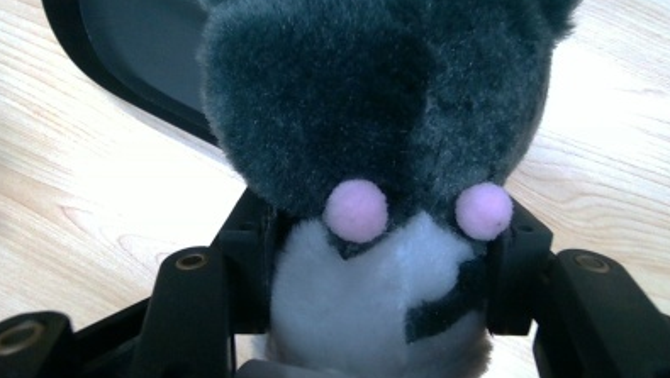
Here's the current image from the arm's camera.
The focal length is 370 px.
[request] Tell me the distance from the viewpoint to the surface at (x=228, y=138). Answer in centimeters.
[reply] 7.5cm
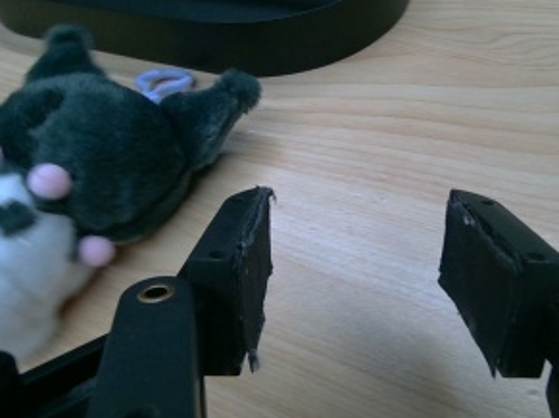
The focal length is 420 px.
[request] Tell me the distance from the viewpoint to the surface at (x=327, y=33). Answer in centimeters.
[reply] 19.1cm
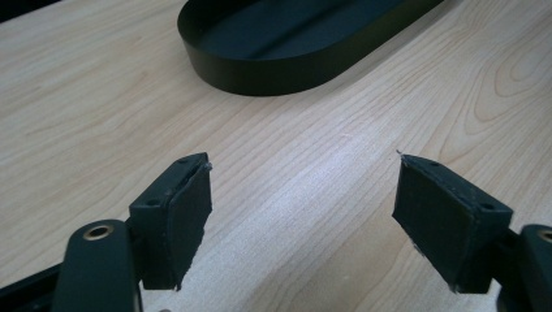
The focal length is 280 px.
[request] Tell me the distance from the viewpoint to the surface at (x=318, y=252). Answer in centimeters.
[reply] 13.5cm
